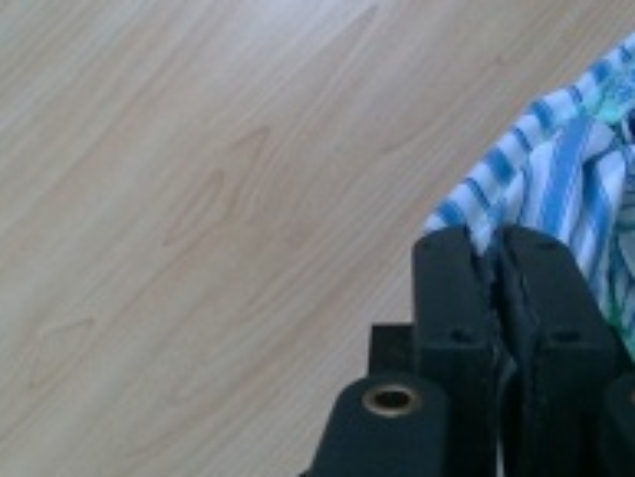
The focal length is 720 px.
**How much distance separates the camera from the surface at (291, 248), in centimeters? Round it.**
About 26 centimeters from the camera.

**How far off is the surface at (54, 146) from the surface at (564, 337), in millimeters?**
Approximately 288 millimeters.

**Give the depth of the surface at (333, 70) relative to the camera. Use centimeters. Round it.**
It's roughly 29 centimeters from the lens.

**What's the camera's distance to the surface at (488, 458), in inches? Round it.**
About 3 inches.

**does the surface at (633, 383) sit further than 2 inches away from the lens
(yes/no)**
Yes

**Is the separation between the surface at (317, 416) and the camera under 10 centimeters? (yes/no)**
No

